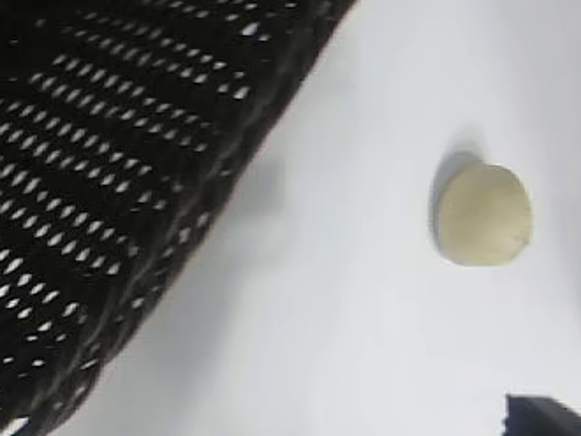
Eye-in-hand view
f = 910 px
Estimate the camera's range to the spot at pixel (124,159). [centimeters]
29.5 cm

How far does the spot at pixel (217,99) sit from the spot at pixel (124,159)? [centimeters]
3.6 cm

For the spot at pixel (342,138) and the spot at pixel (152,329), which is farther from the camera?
the spot at pixel (342,138)

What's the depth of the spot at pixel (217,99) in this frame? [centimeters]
29.5 cm

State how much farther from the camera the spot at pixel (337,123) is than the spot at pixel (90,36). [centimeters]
20.3 cm

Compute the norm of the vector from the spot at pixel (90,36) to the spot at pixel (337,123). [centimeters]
22.8 cm

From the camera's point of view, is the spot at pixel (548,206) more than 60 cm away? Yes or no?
yes

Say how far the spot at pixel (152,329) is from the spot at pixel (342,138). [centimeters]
17.1 cm

